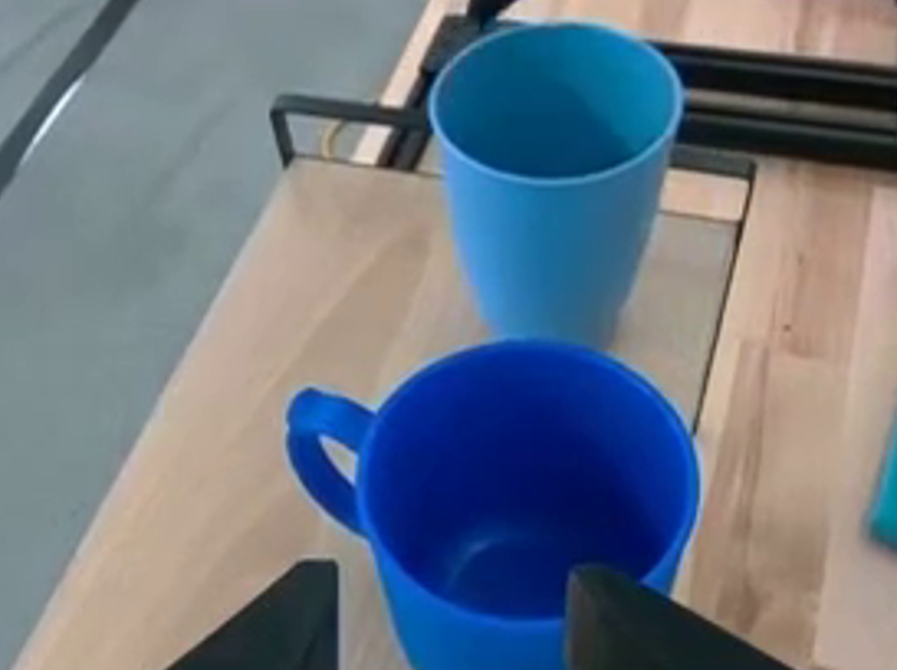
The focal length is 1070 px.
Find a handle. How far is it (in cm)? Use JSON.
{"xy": [323, 415], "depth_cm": 30.5}
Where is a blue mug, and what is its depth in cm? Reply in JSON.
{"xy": [527, 461], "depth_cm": 32.2}
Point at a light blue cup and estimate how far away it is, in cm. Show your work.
Pixel: (556, 103)
Edge pixels: (445, 183), (662, 183)
Apparent span = 662 - 445 = 217 px
Actual span ≈ 6.8 cm
Depth = focal length × actual span / apparent span = 1070 × 6.8 / 217 = 33.5 cm
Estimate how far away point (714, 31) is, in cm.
71.8
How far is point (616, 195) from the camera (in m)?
0.326
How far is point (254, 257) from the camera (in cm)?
45.5
